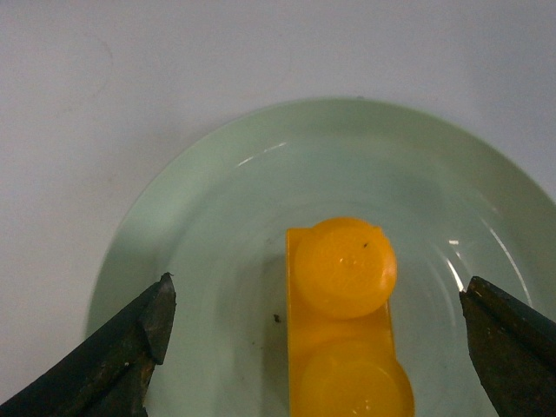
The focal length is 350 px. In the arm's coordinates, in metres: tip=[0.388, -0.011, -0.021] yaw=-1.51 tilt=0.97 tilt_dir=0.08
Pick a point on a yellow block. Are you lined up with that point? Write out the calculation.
Yellow block: at (343, 322)
Spot straight below the gripper: (315, 297)
Offset right in the image ~ 0.007 m
Offset up in the image ~ -0.007 m
Image right, in the arm's axes = (cos(yaw), sin(yaw)) = (cos(-1.51), sin(-1.51)) = (0.061, -0.998)
Image up, in the arm's axes = (-sin(yaw), cos(yaw)) = (0.998, 0.061)
Move = offset right * image right + offset up * image up = 0.007 * (0.061, -0.998) + (-0.007) * (0.998, 0.061) = (-0.007, -0.007) m
New position = tip + move = (0.388, -0.011) + (-0.007, -0.007) = (0.381, -0.018) m
Distance to move = sqrt((-0.007)**2 + (-0.007)**2) = 0.010 m
Lined up (within 0.02 m)? 0.010 < 0.02, so yes
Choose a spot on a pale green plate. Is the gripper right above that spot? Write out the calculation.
Pale green plate: at (218, 199)
Spot straight below the gripper: (315, 297)
Offset right in the image ~ -0.038 m
Offset up in the image ~ 0.050 m
Image right, in the arm's axes = (cos(yaw), sin(yaw)) = (cos(-1.51), sin(-1.51)) = (0.061, -0.998)
Image up, in the arm's axes = (-sin(yaw), cos(yaw)) = (0.998, 0.061)
Move = offset right * image right + offset up * image up = -0.038 * (0.061, -0.998) + 0.050 * (0.998, 0.061) = (0.048, 0.041) m
New position = tip + move = (0.388, -0.011) + (0.048, 0.041) = (0.436, 0.030) m
Distance to move = sqrt(0.048**2 + 0.041**2) = 0.063 m
Lined up (within 0.02 m)? 0.063 >= 0.02, so no
